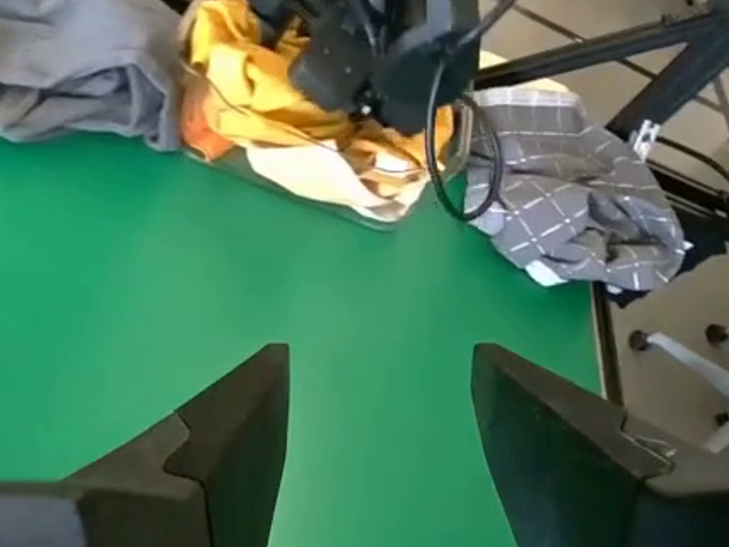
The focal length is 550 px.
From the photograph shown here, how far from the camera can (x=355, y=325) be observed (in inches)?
18.74

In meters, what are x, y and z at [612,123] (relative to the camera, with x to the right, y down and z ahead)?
(0.285, -0.173, 0.653)

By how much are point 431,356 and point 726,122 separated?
133.28 inches

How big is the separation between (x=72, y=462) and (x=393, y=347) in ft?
0.848

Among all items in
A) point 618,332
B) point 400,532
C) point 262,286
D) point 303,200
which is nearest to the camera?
point 400,532

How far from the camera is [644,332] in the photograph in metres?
1.876

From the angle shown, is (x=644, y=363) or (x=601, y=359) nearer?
(x=601, y=359)

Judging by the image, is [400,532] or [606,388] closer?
[400,532]

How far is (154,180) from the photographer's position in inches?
18.47

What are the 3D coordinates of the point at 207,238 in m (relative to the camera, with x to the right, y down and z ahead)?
(-0.134, -0.030, 0.461)

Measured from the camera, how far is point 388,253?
1.736 feet

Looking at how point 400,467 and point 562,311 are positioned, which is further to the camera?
point 562,311

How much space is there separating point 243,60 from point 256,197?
130 millimetres

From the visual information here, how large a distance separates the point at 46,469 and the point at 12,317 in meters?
0.109

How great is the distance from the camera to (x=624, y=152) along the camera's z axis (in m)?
0.617

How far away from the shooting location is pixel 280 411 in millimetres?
92

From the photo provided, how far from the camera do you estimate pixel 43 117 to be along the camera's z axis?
42.5 cm

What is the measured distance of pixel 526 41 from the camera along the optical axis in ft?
8.939

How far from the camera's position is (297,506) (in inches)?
15.15

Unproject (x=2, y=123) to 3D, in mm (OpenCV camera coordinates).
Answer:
(-280, -116, 408)

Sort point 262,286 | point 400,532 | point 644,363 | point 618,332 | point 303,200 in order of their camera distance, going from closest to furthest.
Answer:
1. point 400,532
2. point 262,286
3. point 303,200
4. point 618,332
5. point 644,363

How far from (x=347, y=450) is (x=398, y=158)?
9.38 inches

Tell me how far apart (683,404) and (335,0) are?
1855 mm
